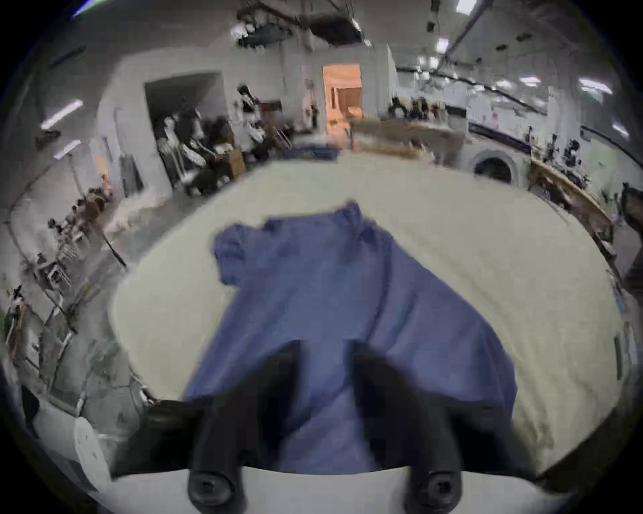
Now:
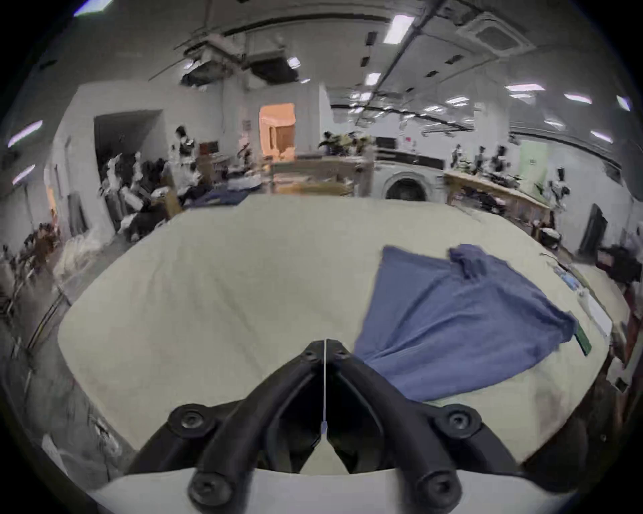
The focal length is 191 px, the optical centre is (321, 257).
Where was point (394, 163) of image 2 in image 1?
[484, 138]
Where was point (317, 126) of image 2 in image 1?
[386, 88]
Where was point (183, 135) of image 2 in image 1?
[246, 93]
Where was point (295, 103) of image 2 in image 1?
[361, 64]
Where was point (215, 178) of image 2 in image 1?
[279, 137]
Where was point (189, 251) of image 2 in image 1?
[301, 206]
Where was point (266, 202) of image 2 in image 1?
[368, 161]
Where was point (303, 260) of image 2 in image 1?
[449, 232]
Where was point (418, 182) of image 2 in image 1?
[506, 163]
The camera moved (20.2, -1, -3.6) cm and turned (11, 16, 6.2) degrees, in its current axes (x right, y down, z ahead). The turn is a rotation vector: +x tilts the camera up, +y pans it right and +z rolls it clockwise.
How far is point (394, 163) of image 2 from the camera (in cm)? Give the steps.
In image 1: (484, 138)
Lens distortion: too large to triangulate
Depth by eye ≈ 121.5 cm
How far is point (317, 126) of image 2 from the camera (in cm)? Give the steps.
In image 1: (386, 88)
Lens distortion: too large to triangulate
Depth by eye ≈ 504.3 cm
